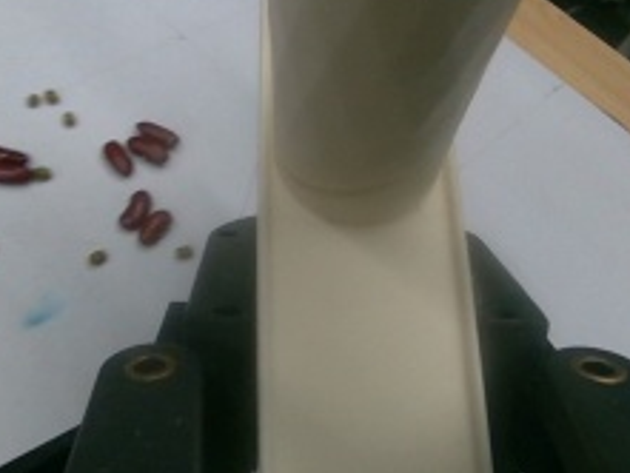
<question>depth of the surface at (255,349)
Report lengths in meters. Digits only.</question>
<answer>0.080</answer>
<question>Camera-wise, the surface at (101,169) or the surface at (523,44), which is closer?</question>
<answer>surface at (101,169)</answer>
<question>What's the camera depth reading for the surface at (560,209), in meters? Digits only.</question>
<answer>0.269</answer>
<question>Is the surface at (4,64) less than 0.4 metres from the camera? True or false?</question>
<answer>true</answer>
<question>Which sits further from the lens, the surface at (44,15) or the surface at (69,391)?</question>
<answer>surface at (44,15)</answer>
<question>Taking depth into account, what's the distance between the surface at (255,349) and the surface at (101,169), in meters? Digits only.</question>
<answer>0.154</answer>
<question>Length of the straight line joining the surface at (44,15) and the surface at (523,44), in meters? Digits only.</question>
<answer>0.254</answer>
